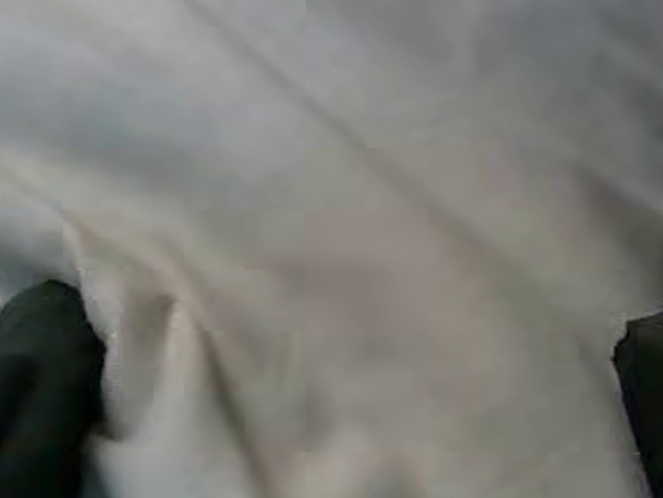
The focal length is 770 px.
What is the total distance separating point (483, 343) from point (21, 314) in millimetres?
58

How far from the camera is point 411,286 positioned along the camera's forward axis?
0.353 feet

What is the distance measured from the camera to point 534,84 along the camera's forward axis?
0.519ft

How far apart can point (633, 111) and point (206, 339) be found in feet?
0.406

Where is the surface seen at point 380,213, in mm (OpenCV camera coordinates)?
(7, -5, 113)

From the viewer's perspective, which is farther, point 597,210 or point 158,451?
point 597,210

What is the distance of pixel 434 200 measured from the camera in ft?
0.403

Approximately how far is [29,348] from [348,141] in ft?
0.204

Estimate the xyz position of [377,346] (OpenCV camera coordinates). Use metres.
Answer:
(0.006, 0.013, 0.100)

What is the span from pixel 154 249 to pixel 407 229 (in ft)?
0.121

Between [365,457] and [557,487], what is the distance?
0.079 ft

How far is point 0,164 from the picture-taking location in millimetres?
102

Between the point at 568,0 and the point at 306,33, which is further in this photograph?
the point at 568,0

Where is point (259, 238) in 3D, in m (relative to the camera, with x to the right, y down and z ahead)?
(-0.010, -0.001, 0.105)

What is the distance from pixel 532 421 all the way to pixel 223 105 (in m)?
0.061

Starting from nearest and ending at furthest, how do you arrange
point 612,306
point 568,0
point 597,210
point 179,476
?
point 179,476 < point 612,306 < point 597,210 < point 568,0

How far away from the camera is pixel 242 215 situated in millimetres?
106

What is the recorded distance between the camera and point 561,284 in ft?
0.403

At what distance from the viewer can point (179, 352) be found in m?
0.081

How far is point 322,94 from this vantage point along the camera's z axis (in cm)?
12.8

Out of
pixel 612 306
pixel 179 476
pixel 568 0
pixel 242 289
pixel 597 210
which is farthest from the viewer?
pixel 568 0

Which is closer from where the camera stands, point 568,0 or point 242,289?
point 242,289

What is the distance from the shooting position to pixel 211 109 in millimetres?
113
